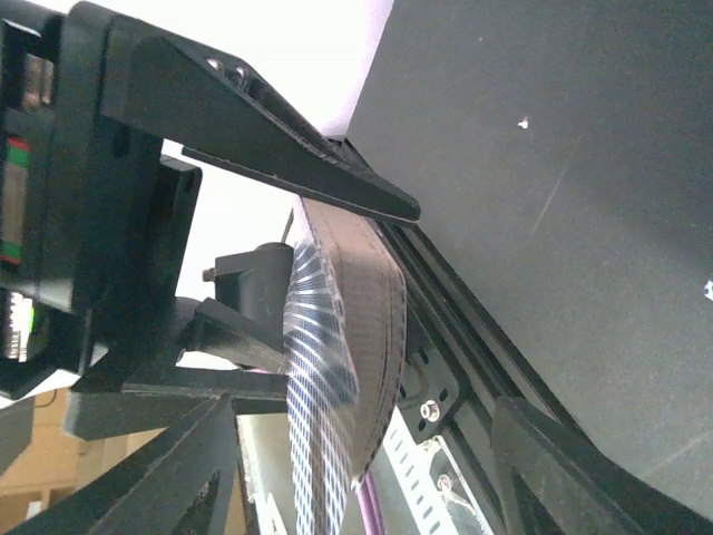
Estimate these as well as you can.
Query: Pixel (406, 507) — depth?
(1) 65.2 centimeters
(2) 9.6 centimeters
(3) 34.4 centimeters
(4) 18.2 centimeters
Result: 3
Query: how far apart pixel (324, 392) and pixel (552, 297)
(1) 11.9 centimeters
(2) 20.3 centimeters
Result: 2
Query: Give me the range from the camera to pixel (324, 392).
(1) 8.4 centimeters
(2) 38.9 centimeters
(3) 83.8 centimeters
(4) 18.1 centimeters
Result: 1
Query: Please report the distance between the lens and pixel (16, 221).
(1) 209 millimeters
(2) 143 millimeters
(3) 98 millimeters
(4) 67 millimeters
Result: 3
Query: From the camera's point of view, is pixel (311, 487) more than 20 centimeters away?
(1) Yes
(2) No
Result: 2
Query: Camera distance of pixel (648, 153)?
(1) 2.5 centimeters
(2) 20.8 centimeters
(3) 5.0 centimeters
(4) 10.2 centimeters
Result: 2
